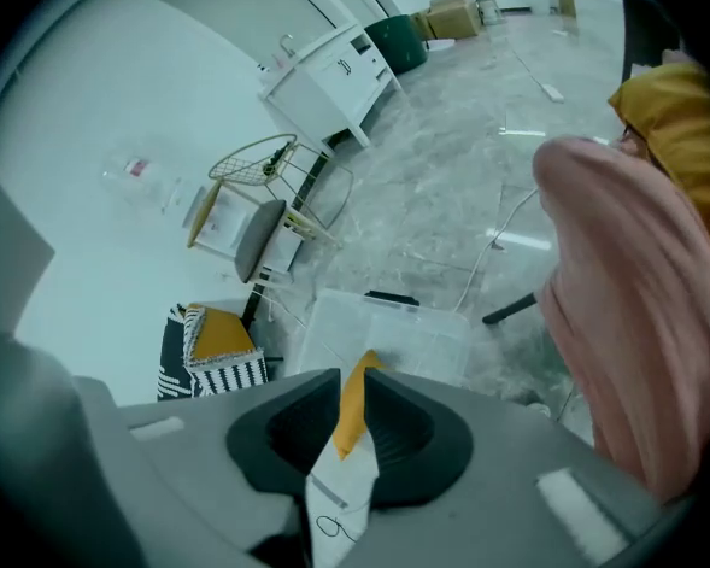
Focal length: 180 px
**Question:** Which is nearer in depth, the spot at pixel (383, 276) or the bin located at (389, 327)?
**Answer:** bin located at (389, 327)

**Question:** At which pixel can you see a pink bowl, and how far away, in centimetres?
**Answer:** No pink bowl in view.

**Question:** The spot at pixel (330, 232) closer than 300 centimetres to the lens? (Y/N)
**Answer:** Y.

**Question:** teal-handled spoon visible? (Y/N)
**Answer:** N.

**Question:** The spot at pixel (330, 133) is how far from the camera, in centimetres?
**Answer:** 118.4

